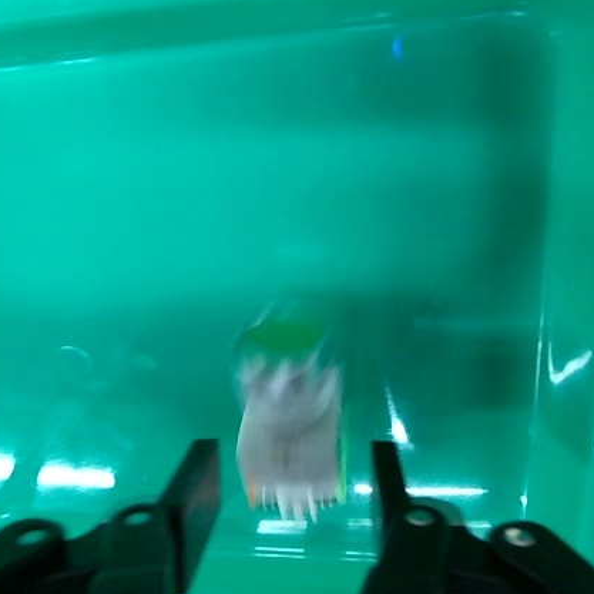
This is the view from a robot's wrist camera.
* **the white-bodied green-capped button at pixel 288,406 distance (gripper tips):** 0.022 m
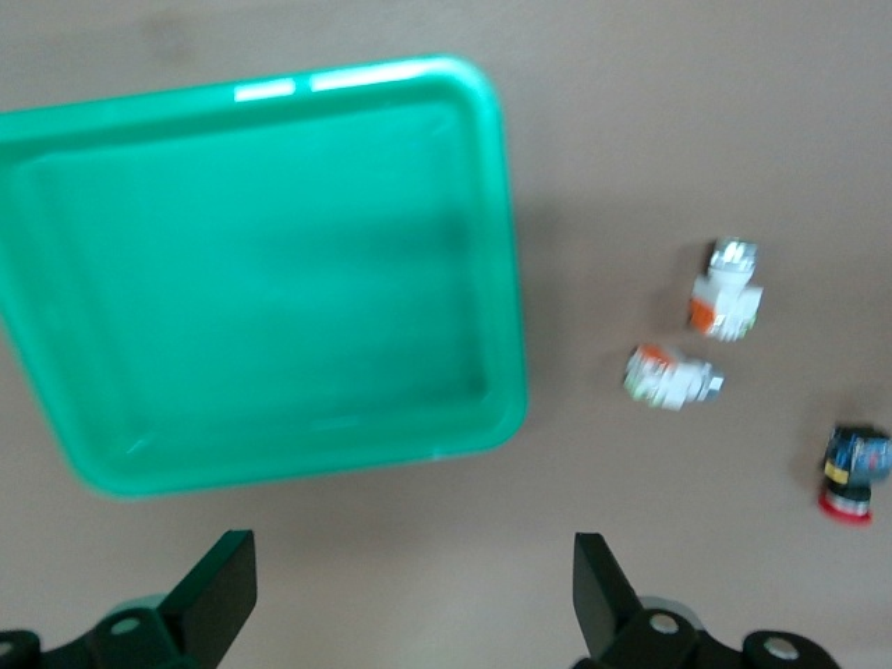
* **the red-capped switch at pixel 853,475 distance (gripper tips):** 0.443 m
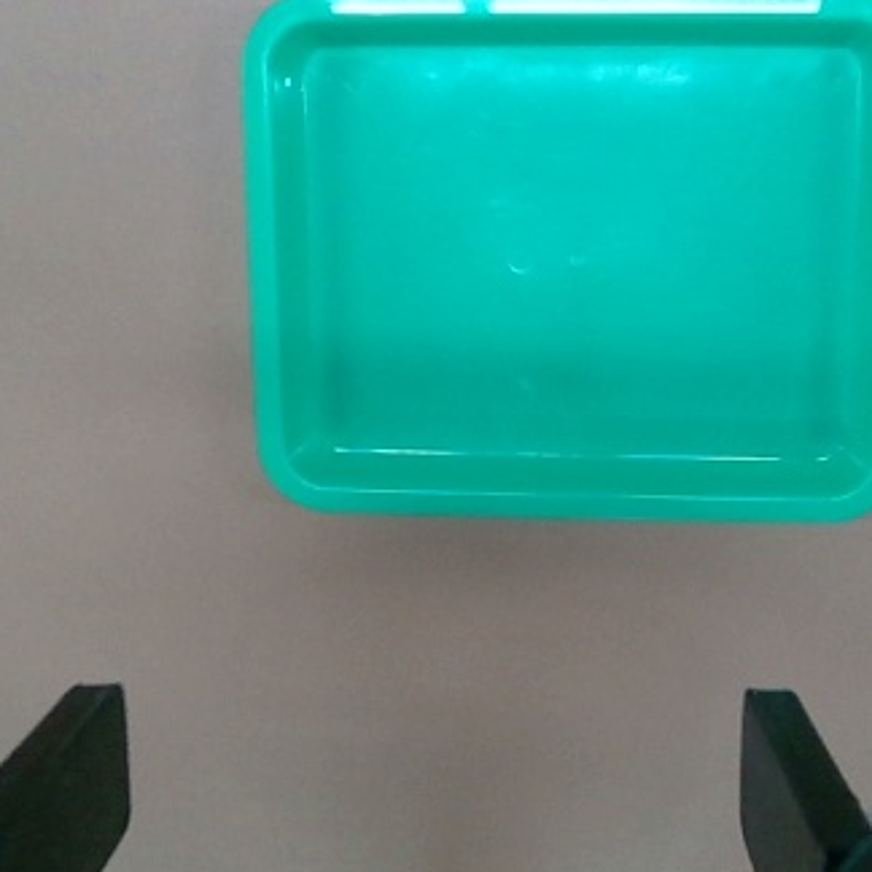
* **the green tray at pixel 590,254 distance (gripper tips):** 0.394 m
